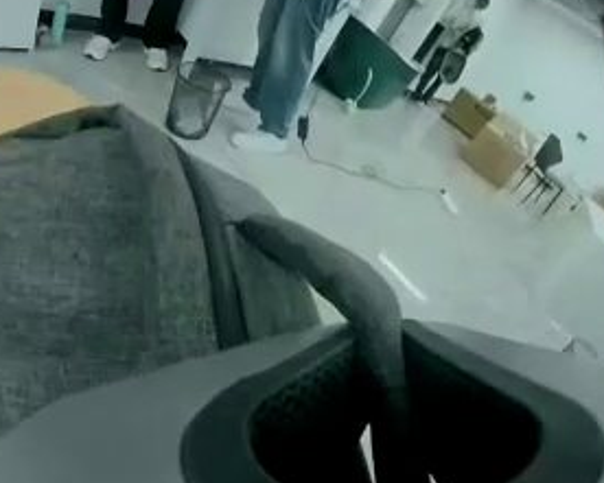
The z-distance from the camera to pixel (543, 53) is 117.3in.
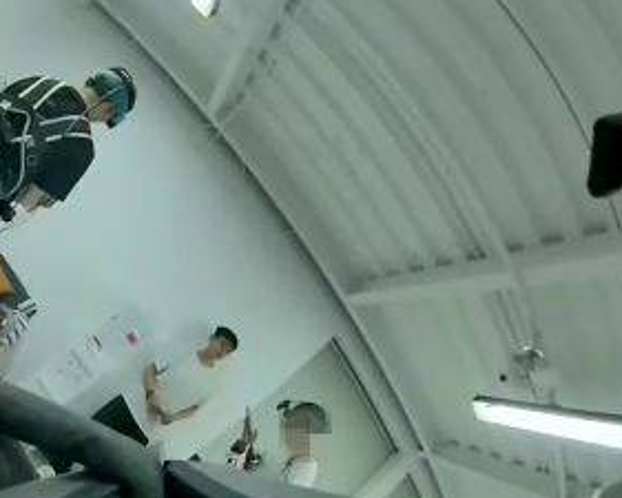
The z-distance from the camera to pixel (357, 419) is 115.0in.
